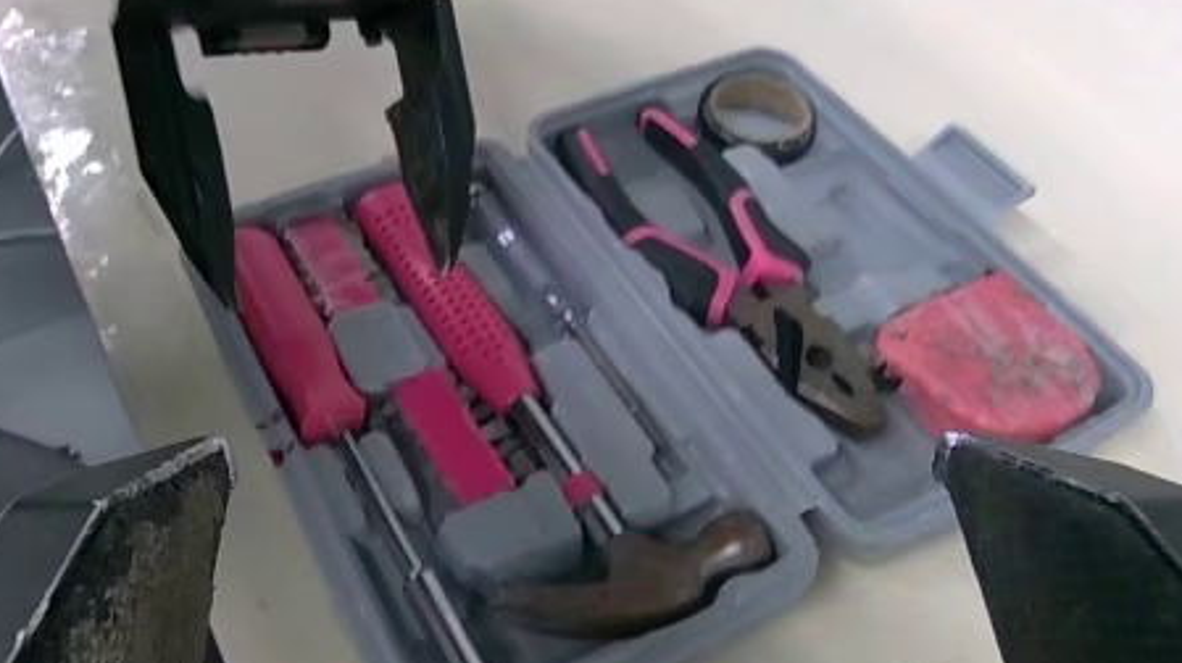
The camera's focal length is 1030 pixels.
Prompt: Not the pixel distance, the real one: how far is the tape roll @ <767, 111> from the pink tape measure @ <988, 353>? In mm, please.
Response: 129 millimetres.

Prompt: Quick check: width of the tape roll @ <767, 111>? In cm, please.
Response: 4.3 centimetres.

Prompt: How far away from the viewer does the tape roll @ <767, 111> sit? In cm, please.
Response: 38.2 centimetres.

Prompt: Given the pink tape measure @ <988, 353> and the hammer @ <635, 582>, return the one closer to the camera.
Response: The hammer.

